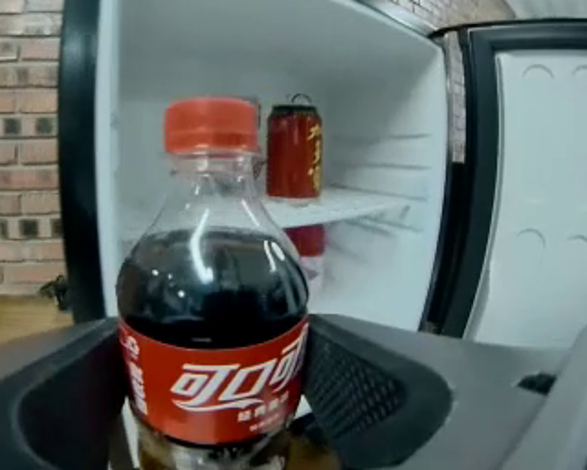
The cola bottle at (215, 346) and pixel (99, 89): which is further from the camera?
pixel (99, 89)

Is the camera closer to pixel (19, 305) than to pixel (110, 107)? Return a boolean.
false

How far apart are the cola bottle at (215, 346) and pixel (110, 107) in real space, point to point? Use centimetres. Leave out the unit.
13.3

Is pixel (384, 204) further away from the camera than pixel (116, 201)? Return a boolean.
true

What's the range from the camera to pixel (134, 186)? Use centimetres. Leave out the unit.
31.0

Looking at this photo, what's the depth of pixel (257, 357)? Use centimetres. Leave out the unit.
8.9

